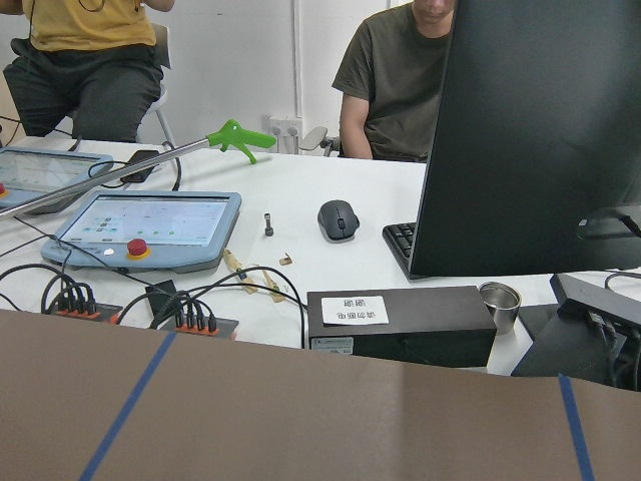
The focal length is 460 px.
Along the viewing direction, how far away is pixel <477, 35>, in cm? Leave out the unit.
36.4
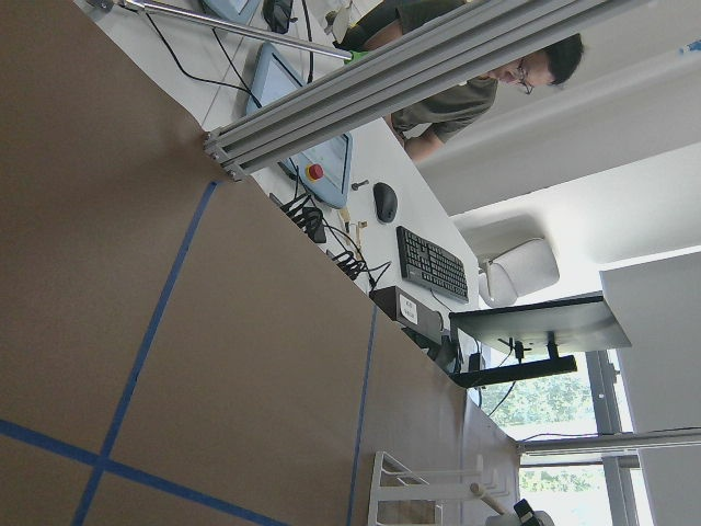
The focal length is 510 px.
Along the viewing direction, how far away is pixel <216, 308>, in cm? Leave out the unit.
59.8
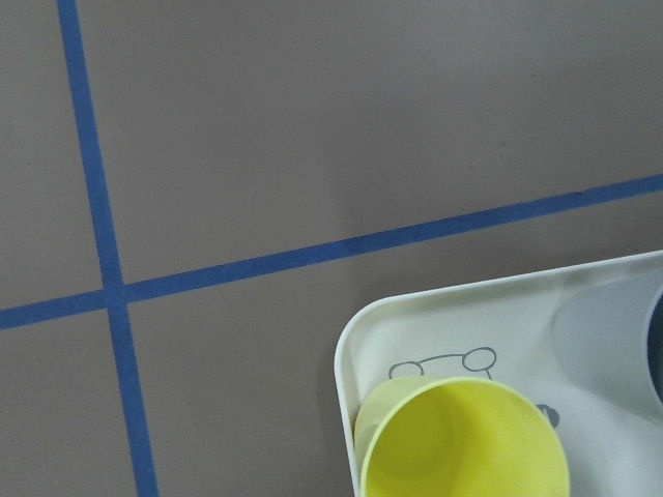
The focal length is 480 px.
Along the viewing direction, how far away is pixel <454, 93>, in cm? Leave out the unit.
28.3
